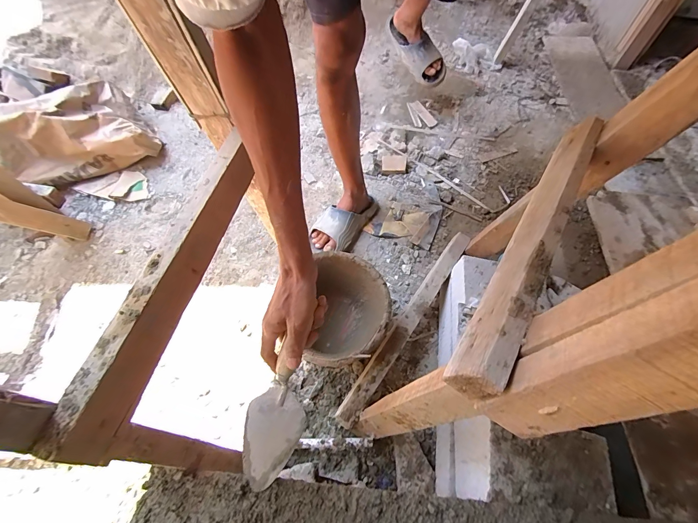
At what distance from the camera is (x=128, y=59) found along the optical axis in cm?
133.5

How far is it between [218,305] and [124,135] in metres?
0.681

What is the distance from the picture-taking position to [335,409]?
0.742 meters

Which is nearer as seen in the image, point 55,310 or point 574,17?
point 55,310

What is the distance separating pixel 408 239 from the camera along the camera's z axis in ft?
3.250

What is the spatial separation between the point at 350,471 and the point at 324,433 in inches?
3.57

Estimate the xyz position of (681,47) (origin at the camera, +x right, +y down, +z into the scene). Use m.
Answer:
(1.767, -1.139, 1.719)

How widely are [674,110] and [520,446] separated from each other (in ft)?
1.645

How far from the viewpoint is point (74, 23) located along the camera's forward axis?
5.459 feet

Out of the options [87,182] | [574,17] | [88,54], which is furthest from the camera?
[574,17]

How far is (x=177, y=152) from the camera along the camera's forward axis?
1201 millimetres

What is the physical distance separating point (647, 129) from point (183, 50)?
2.000 ft

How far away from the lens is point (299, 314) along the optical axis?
0.418 meters

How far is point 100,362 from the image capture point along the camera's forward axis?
1.009 feet

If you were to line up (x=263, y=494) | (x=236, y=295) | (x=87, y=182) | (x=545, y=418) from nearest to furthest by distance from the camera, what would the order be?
(x=545, y=418), (x=263, y=494), (x=236, y=295), (x=87, y=182)

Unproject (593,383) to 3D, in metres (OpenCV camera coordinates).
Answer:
(0.161, 0.080, 0.213)

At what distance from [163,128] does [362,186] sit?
852mm

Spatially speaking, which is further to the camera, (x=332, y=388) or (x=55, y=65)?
(x=55, y=65)

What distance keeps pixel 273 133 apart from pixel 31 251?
1.081 metres

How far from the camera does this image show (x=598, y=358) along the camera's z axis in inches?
7.96

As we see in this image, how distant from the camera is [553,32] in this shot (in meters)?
1.681

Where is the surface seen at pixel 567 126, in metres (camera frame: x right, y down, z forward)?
(0.928, -0.576, 1.378)

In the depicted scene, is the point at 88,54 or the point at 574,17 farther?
the point at 574,17
